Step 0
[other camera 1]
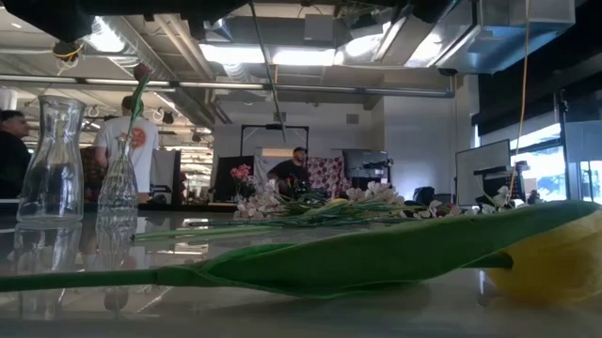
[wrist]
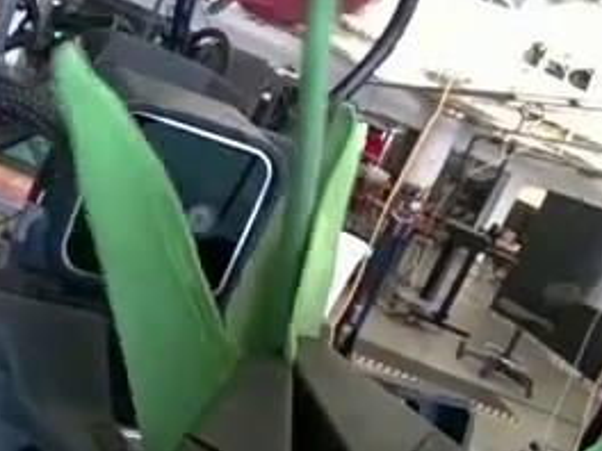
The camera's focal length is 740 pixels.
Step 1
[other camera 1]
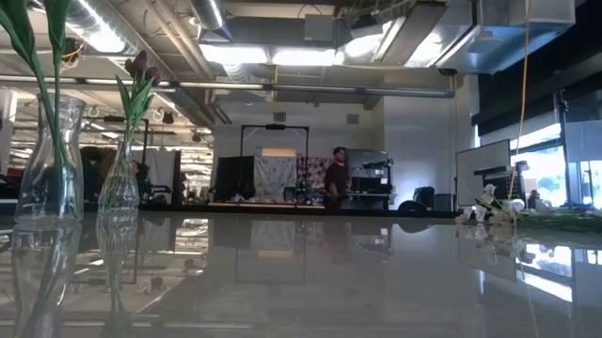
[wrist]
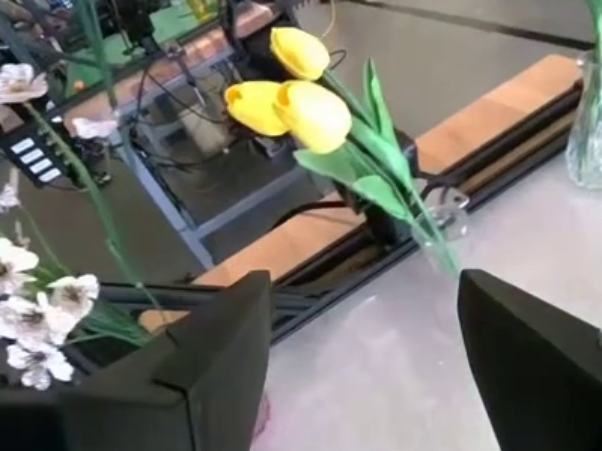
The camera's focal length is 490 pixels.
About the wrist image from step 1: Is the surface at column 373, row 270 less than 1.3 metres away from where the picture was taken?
yes

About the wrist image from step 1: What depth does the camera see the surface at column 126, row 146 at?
The camera is 1.7 metres from the surface at column 126, row 146.

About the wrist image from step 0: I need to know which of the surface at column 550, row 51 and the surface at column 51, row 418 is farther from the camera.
the surface at column 550, row 51

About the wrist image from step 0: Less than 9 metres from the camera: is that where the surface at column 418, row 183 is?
yes

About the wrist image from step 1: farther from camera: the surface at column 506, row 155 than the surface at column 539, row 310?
yes

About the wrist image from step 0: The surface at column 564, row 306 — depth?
About 5.1 metres from the camera.

